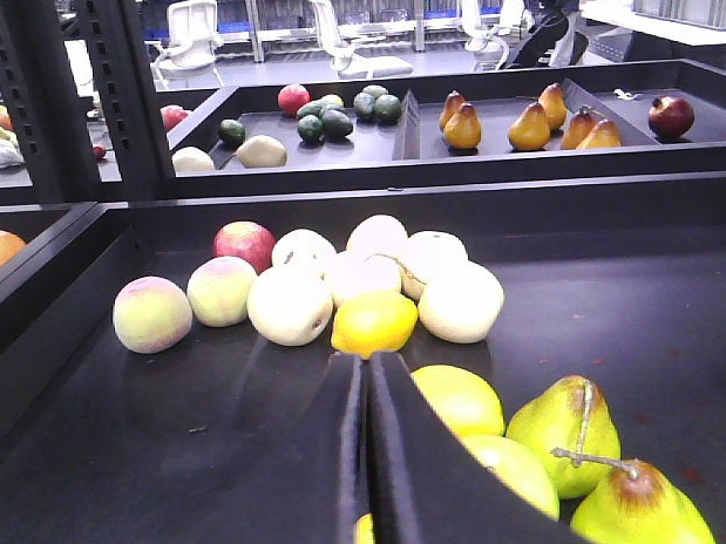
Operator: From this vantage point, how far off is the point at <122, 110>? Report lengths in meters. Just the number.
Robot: 0.767
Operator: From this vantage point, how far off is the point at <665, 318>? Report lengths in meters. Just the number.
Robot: 0.606
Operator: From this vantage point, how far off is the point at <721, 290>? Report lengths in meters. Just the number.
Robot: 0.645
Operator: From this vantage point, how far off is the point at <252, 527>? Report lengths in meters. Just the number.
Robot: 0.062
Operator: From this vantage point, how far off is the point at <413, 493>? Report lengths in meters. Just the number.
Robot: 0.071
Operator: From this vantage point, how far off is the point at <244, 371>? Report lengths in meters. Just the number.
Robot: 0.574
